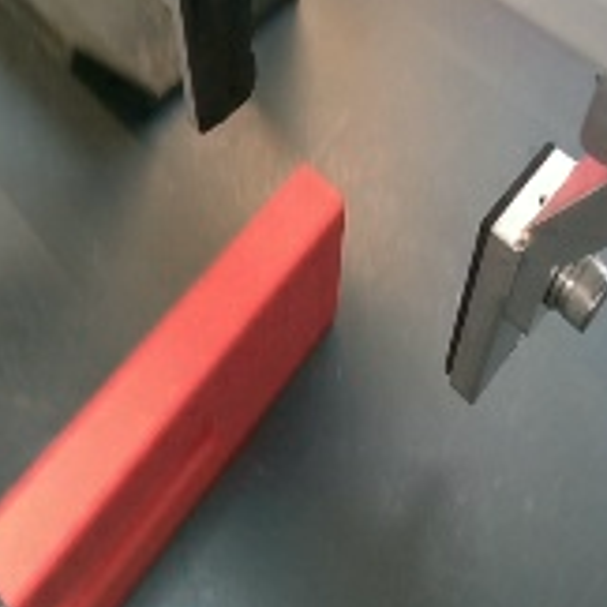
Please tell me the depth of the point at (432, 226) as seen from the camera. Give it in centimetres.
19.9 cm.

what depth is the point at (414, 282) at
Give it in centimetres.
18.8 cm.

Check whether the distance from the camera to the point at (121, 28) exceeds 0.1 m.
Yep.

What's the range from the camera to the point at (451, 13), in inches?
9.8 in.

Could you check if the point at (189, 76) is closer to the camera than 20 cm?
Yep.

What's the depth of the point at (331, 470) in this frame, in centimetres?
16.1 cm.

